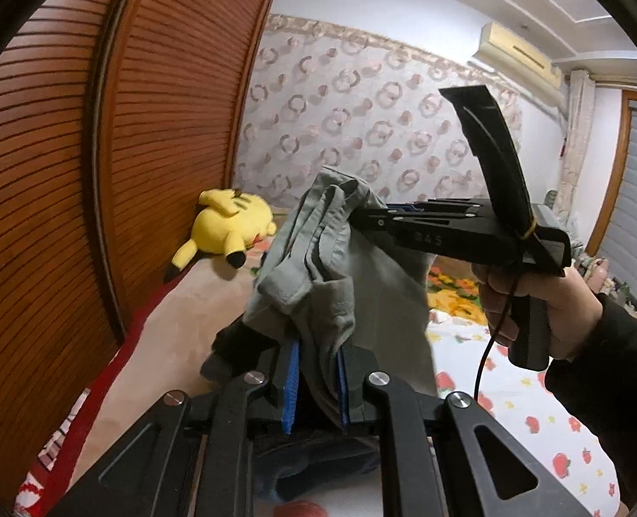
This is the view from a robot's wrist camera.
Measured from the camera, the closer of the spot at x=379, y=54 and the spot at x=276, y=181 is the spot at x=379, y=54.
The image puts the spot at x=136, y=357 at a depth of 1.4 ft.
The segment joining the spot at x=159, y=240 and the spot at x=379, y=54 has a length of 6.2 ft.
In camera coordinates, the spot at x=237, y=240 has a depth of 2.5 ft.
